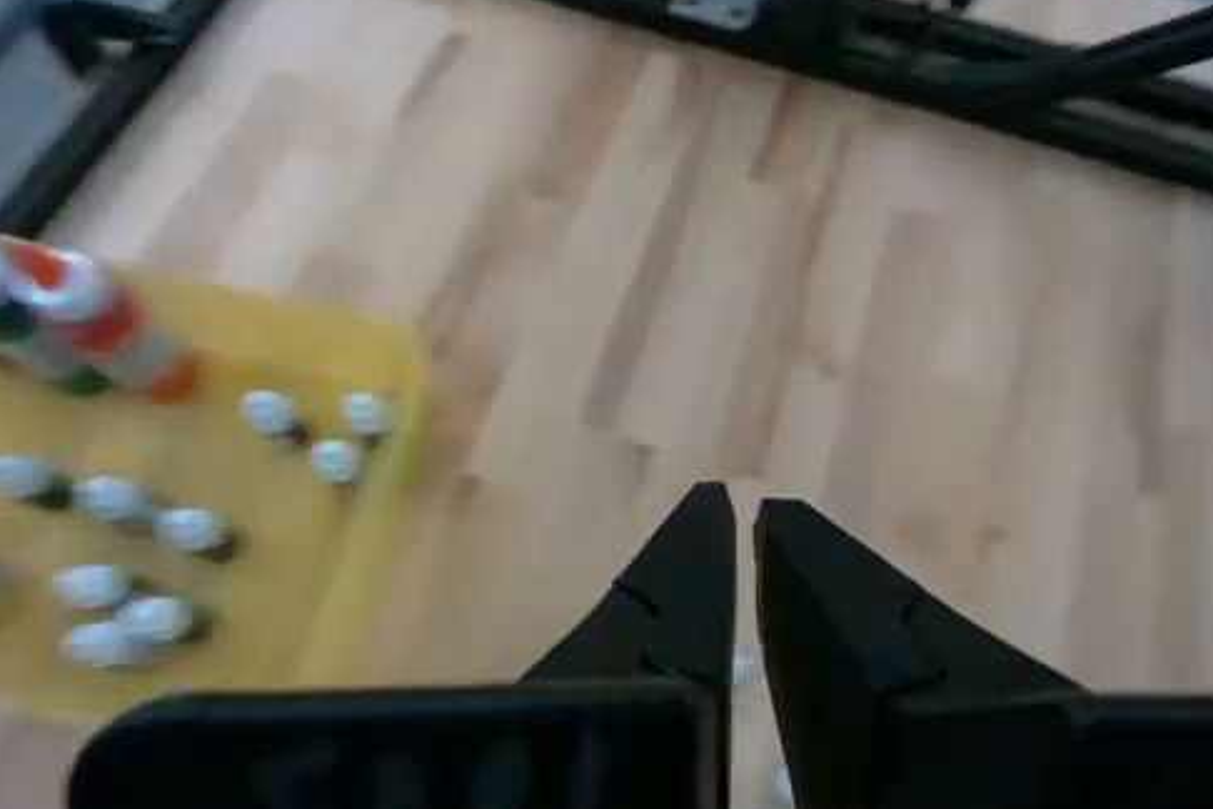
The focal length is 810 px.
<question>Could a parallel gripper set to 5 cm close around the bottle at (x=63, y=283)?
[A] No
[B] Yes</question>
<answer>B</answer>
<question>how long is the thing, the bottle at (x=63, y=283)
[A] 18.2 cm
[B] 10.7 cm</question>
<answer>B</answer>
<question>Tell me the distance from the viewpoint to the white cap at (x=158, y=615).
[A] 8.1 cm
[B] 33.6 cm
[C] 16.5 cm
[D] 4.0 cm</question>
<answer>B</answer>
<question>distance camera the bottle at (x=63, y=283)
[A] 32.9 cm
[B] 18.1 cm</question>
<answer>A</answer>
